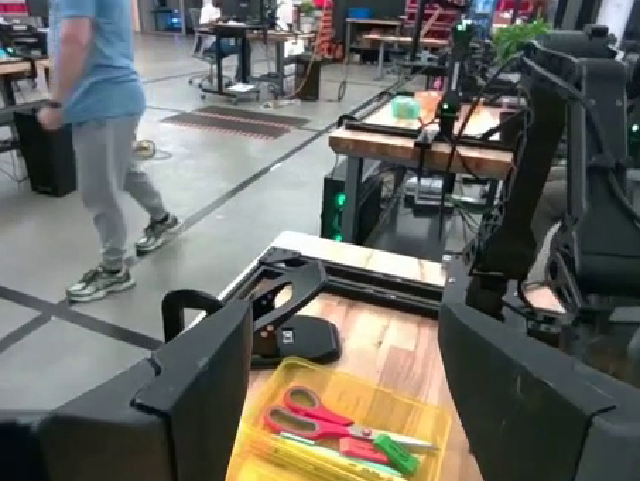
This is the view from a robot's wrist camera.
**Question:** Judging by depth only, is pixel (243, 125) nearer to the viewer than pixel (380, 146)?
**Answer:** No.

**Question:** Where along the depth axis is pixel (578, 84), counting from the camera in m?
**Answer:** Approximately 0.47 meters.

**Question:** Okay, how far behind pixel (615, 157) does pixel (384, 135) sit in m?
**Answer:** It's 1.39 meters deeper.

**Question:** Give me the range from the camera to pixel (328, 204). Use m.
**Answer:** Pixel (328, 204) sits about 2.31 meters away.

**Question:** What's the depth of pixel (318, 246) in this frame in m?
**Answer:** Around 0.91 meters.

